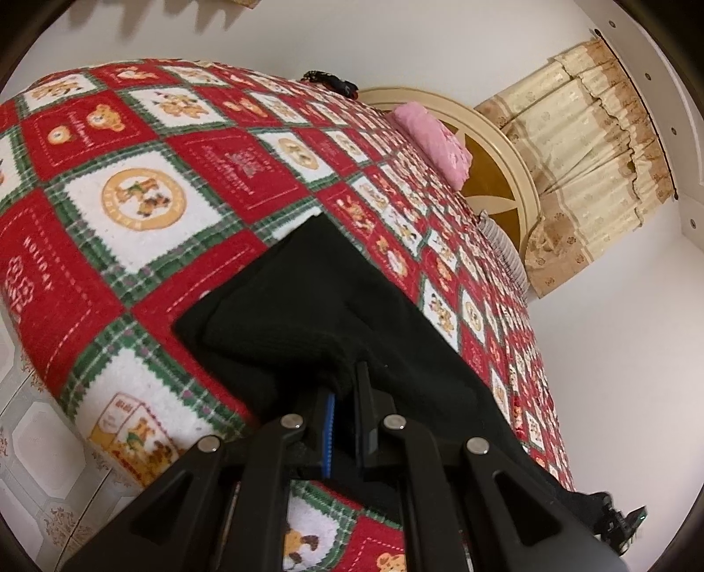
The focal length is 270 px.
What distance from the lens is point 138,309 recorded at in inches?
3.62

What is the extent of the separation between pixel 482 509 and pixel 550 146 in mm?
2115

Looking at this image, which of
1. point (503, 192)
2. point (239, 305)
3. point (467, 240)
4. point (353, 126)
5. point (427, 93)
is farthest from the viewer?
point (503, 192)

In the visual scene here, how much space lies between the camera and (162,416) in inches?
3.18

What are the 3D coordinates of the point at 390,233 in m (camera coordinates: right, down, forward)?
(0.058, -0.083, 0.326)

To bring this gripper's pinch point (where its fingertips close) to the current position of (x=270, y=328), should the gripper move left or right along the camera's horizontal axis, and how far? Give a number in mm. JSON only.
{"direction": "left", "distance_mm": 34}

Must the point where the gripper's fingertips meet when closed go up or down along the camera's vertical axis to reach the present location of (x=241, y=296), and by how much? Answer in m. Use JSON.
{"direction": "up", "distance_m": 0.037}

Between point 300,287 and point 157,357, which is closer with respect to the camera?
point 157,357

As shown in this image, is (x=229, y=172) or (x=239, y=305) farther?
(x=229, y=172)

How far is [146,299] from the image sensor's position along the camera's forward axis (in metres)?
0.097

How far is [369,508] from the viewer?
0.392 feet

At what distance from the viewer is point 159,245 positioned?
0.364 feet

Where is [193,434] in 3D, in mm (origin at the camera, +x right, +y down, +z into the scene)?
(-60, 54, 86)

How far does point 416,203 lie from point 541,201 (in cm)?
166.4

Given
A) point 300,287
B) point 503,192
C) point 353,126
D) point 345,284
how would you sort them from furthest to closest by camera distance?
point 503,192, point 353,126, point 345,284, point 300,287

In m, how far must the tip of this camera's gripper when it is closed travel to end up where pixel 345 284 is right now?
0.080

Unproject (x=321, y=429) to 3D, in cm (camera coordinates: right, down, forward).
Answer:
(-0.7, 3.9, 7.6)

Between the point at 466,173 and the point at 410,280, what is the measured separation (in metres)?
1.345

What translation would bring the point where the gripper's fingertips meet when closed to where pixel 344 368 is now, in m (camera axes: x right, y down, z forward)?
(0.001, -0.006, -0.019)

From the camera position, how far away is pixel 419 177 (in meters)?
0.783

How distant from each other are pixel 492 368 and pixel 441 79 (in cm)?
181.9

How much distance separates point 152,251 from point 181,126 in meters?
0.126

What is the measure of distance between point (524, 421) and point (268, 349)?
0.476 m

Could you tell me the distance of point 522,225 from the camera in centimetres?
153.9

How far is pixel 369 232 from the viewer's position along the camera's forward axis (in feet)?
0.926

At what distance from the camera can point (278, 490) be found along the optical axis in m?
0.050

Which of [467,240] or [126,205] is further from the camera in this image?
[467,240]
